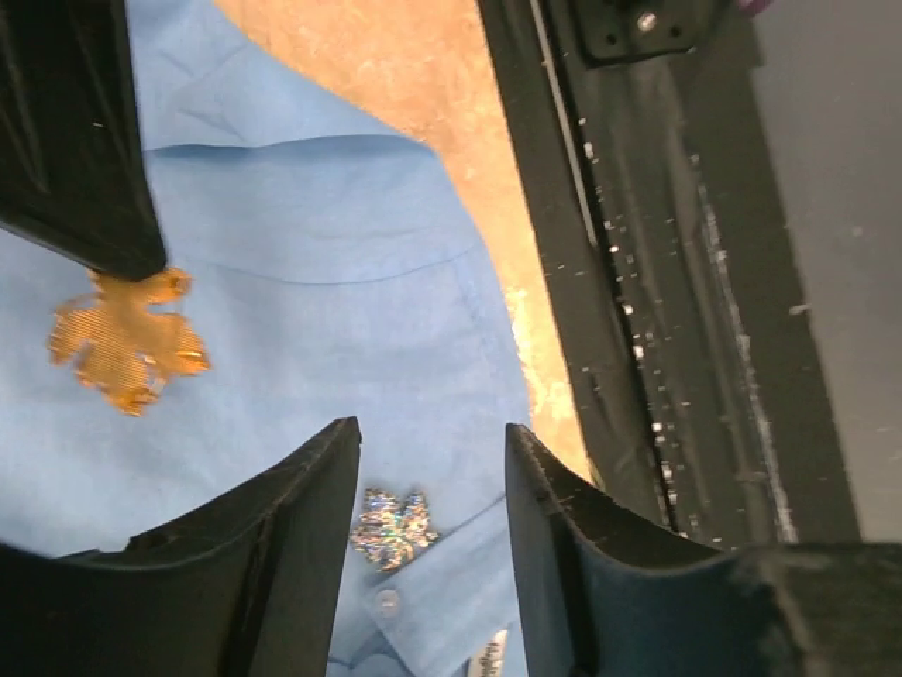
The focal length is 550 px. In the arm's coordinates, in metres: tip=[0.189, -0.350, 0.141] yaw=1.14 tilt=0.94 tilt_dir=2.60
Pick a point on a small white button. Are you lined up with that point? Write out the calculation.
Small white button: pixel (386, 598)
Where the gripper would land if lowered straight down: (401, 416)
Offset right in the picture ≈ -0.007 m
Offset up in the picture ≈ -0.081 m
Picture right, in the arm's axes = (cos(yaw), sin(yaw)) = (cos(1.14), sin(1.14)) = (0.418, 0.909)
Picture up, in the arm's axes = (-sin(yaw), cos(yaw)) = (-0.909, 0.418)
Move = offset right × picture right + offset up × picture up = -0.007 × (0.418, 0.909) + (-0.081) × (-0.909, 0.418) = (0.071, -0.040) m
Goal = tip + move = (0.189, -0.350) + (0.071, -0.040) = (0.260, -0.390) m
Length of the move = √(0.071² + (-0.040)²) = 0.081 m
Lined up (within 0.02 m)? 0.081 ≥ 0.02, so no
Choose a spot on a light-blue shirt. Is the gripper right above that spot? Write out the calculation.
Light-blue shirt: pixel (346, 296)
Where the gripper would land if lowered straight down: (401, 416)
Offset right in the picture ≈ -0.029 m
Offset up in the picture ≈ 0.057 m
Picture right, in the arm's axes = (cos(yaw), sin(yaw)) = (cos(1.14), sin(1.14)) = (0.418, 0.909)
Picture up, in the arm's axes = (-sin(yaw), cos(yaw)) = (-0.909, 0.418)
Move = offset right × picture right + offset up × picture up = -0.029 × (0.418, 0.909) + 0.057 × (-0.909, 0.418) = (-0.064, -0.003) m
Goal = tip + move = (0.189, -0.350) + (-0.064, -0.003) = (0.125, -0.353) m
Length of the move = √((-0.064)² + (-0.003)²) = 0.064 m
Lined up (within 0.02 m)? 0.064 ≥ 0.02, so no
